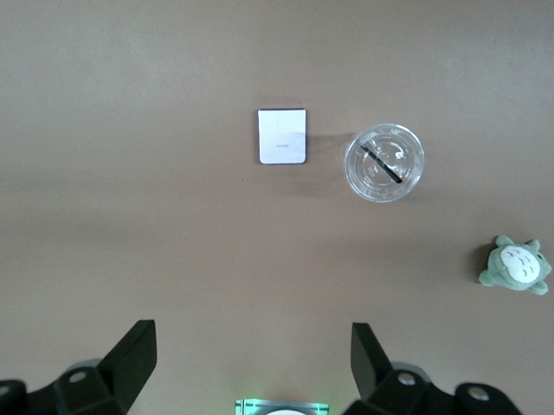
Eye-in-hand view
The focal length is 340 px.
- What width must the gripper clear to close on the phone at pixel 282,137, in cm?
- 7.5 centimeters.
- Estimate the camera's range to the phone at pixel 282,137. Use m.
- 0.541 meters.
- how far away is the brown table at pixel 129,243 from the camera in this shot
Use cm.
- 60.0 centimeters.
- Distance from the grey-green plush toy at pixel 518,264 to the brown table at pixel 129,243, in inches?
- 26.2 inches.
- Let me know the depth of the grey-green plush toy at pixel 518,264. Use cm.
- 54.6 centimeters.
